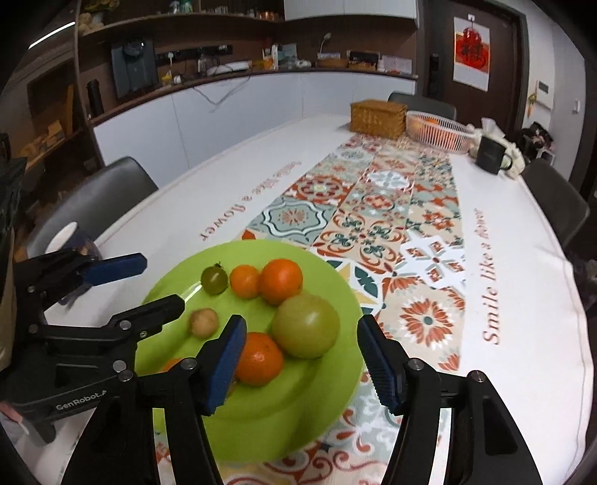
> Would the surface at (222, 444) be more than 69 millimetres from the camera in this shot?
yes
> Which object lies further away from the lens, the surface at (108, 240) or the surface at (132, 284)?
the surface at (108, 240)
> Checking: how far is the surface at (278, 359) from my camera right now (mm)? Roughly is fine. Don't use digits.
one hundred fifty millimetres
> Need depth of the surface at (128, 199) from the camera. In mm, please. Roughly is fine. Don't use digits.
four hundred six millimetres
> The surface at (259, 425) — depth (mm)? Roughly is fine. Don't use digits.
one hundred twenty-nine millimetres
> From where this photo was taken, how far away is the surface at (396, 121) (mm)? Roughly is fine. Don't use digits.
five hundred fifty-six millimetres
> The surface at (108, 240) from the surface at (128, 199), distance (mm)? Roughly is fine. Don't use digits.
one hundred thirty-five millimetres
